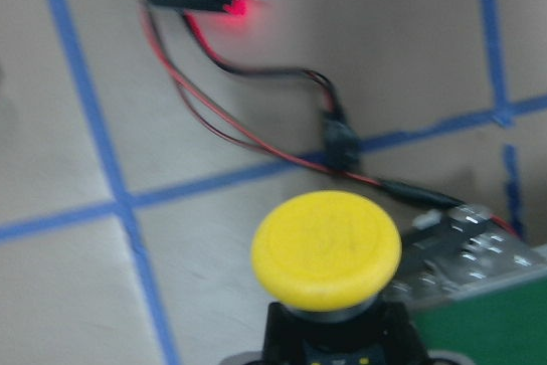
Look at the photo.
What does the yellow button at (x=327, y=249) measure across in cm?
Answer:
4.3 centimetres
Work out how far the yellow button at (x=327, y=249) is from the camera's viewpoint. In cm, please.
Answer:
13.2 centimetres
